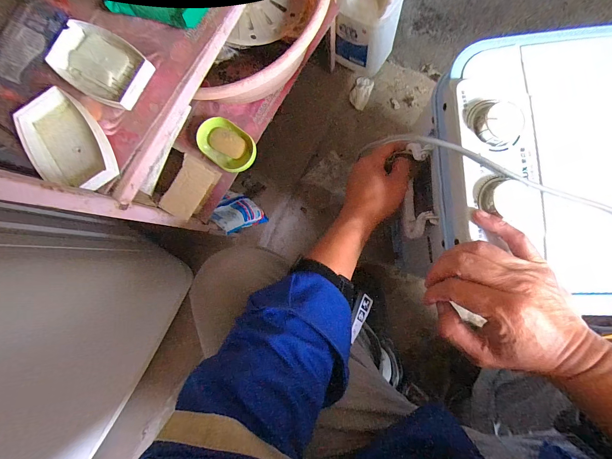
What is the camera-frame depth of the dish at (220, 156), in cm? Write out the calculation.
Edge pixels: (199, 125), (252, 164)
Actual span across the view ≈ 11.7 cm
Span in the image = √((252 − 199)² + (164 − 125)²) = 66 px
Focal length ≈ 280 px
Depth = focal length × actual span ÷ span in the image = 280 × 11.7 ÷ 66 = 49.6 cm
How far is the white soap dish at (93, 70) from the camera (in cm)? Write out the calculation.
Edge pixels: (57, 37), (143, 90)
Actual span across the view ≈ 11.2 cm
Span in the image = √((143 − 57)² + (90 − 37)²) = 101 px
Depth = focal length × actual span ÷ span in the image = 280 × 11.2 ÷ 101 = 31.0 cm
